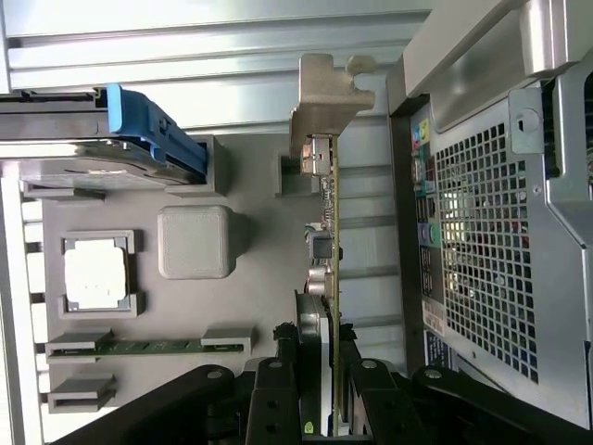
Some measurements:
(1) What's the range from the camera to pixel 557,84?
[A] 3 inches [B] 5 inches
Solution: [B]
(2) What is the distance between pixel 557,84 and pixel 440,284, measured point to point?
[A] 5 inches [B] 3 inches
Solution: [A]
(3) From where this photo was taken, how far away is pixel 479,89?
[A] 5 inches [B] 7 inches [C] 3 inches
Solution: [B]
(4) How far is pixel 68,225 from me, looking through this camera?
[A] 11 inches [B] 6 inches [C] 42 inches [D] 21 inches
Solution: [A]
